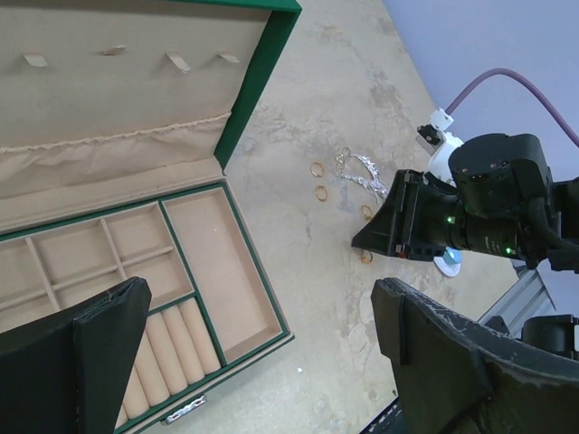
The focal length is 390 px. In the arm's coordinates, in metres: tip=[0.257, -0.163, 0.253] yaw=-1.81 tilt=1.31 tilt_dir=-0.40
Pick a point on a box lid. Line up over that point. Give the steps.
Box lid: at (68, 95)
Spot straight below the gripper: (129, 350)
Offset right in the image ≈ -0.086 m
Offset up in the image ≈ 0.122 m
Image right, in the arm's axes = (cos(yaw), sin(yaw)) = (cos(-1.81), sin(-1.81)) = (-0.237, -0.972)
Image up, in the arm's axes = (-sin(yaw), cos(yaw)) = (0.972, -0.237)
Move = offset right × image right + offset up × image up = -0.086 × (-0.237, -0.972) + 0.122 × (0.972, -0.237) = (0.139, 0.055) m
New position = tip + move = (0.257, -0.163) + (0.139, 0.055) = (0.396, -0.108) m
Length of the move = √(0.139² + 0.055²) = 0.149 m
Lined up before the move (within 0.02 m)? 0.149 ≥ 0.02, so no
